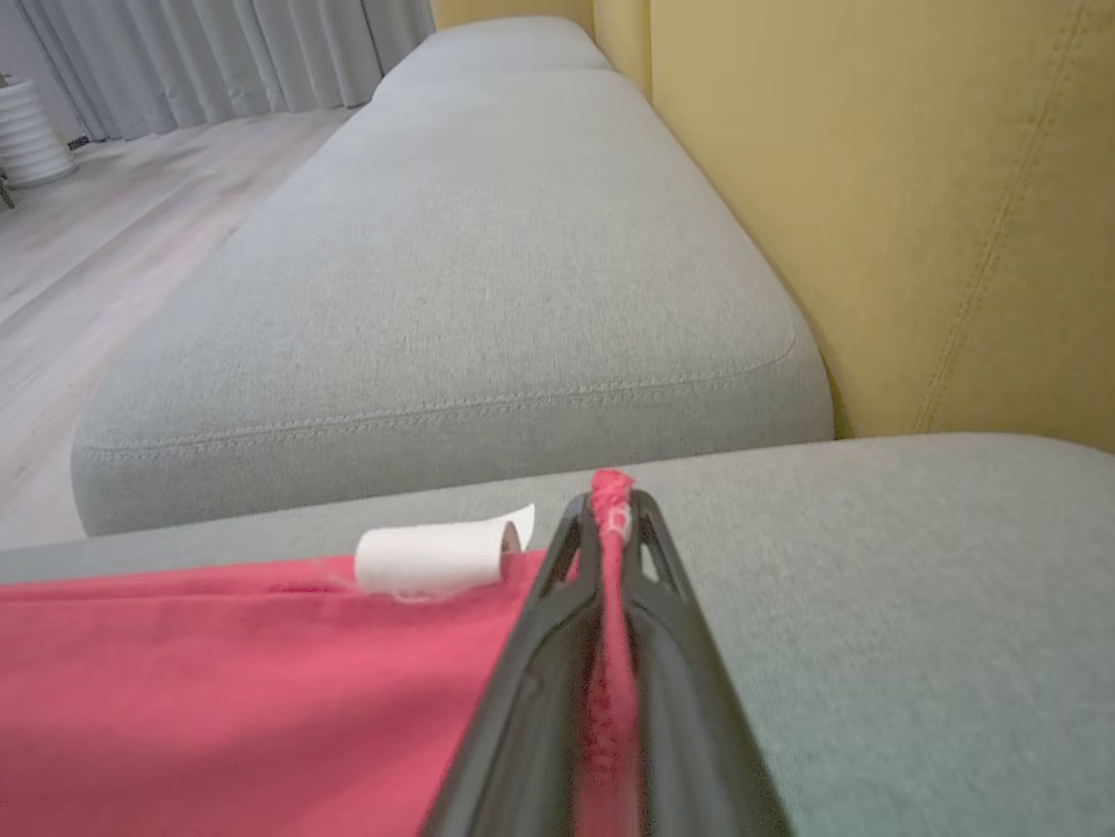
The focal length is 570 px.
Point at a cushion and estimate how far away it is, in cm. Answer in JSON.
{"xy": [491, 309], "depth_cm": 40.0}
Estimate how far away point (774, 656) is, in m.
0.182
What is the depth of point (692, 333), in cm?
38.6
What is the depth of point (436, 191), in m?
0.564
